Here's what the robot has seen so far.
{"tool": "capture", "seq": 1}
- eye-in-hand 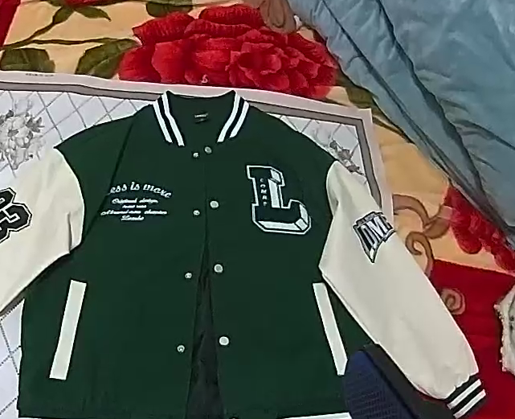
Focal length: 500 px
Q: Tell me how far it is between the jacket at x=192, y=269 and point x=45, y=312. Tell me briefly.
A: About 22.5 cm apart.
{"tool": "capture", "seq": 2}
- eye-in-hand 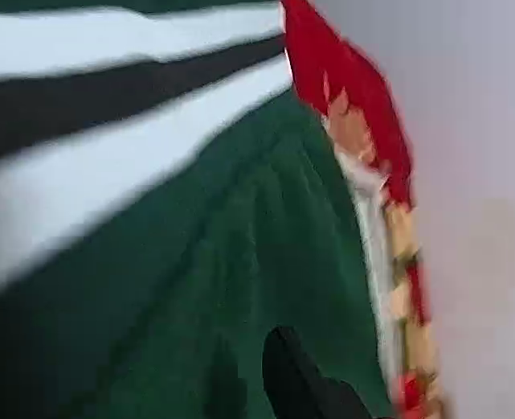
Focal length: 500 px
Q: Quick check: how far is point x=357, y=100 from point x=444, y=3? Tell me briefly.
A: About 78.0 cm apart.
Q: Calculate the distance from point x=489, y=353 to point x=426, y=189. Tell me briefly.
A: Somewhere around 45.1 cm.
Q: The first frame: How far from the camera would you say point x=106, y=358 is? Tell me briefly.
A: 62.9 cm from the camera.
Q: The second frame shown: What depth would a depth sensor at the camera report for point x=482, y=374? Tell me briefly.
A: Approximately 114.1 cm.
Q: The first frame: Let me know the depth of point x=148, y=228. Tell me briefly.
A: 75.1 cm or so.
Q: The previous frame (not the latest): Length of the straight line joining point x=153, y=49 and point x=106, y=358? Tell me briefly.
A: 64.3 cm
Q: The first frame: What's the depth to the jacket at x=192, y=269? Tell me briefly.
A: The camera is 72.7 cm from the jacket at x=192, y=269.
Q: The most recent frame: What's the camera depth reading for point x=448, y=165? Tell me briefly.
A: It's roughly 120.6 cm from the lens.
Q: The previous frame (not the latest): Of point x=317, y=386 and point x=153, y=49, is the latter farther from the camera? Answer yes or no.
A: Yes.
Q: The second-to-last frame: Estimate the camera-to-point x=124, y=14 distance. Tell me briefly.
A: It's roughly 102.5 cm from the lens.
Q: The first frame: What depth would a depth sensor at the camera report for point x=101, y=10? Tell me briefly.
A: Roughly 102.3 cm.
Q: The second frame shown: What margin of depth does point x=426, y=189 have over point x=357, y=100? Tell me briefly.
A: 56.5 cm farther.
